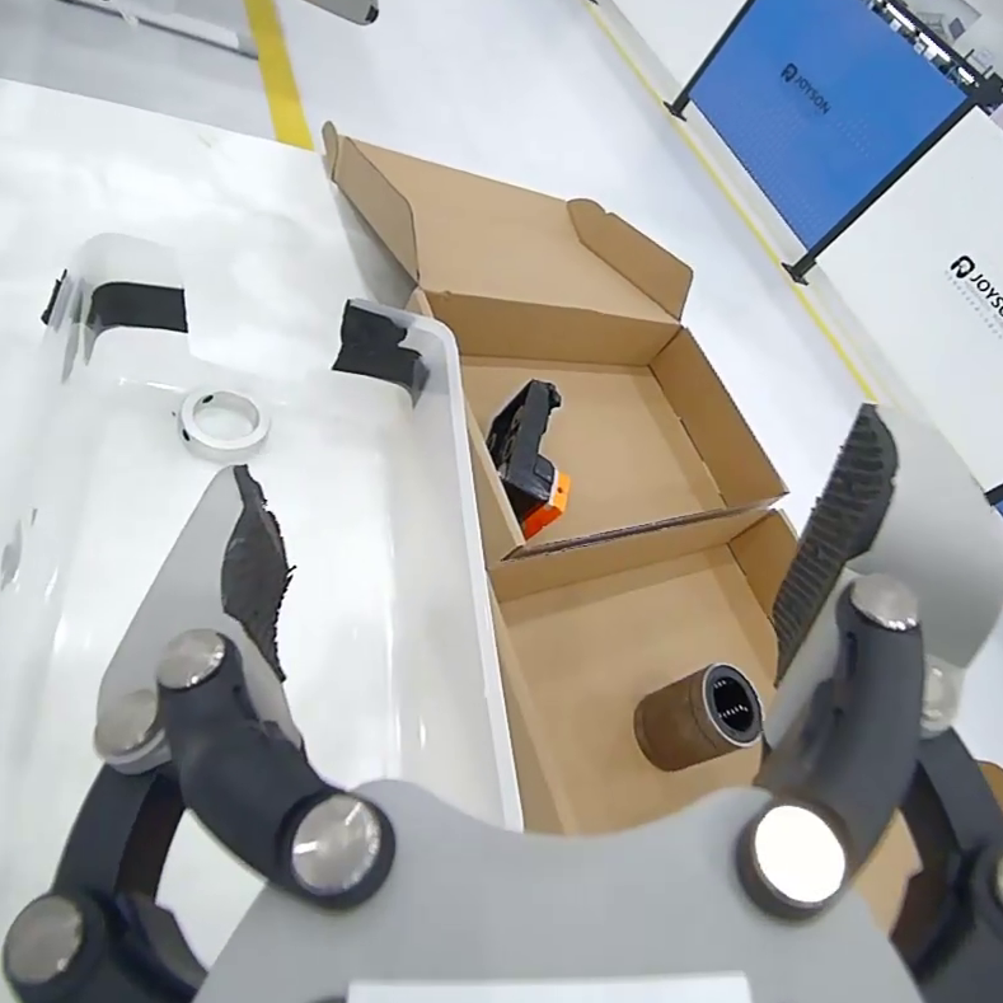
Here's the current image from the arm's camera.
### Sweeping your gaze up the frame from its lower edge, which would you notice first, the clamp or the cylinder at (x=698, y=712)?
the cylinder

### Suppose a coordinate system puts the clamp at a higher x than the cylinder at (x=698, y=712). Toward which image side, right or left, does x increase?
left

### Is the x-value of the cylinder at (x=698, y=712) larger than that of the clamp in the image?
yes

